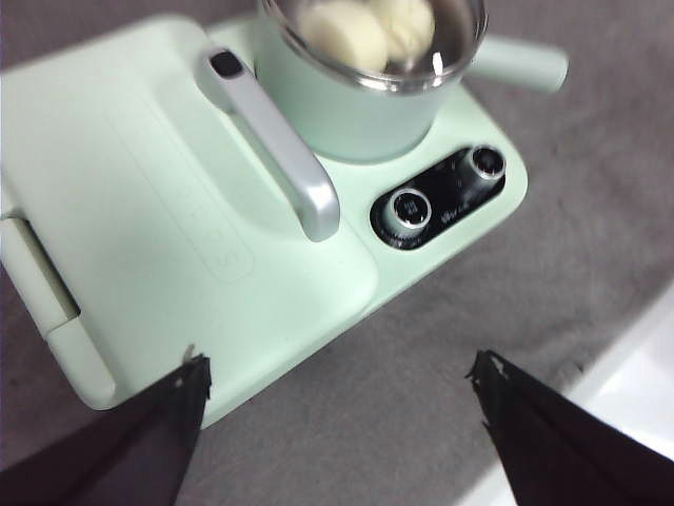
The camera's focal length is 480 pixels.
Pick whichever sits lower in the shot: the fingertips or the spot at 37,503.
the spot at 37,503

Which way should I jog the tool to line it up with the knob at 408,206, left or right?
right

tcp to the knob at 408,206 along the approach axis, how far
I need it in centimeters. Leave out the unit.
23.4

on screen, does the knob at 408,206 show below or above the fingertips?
above

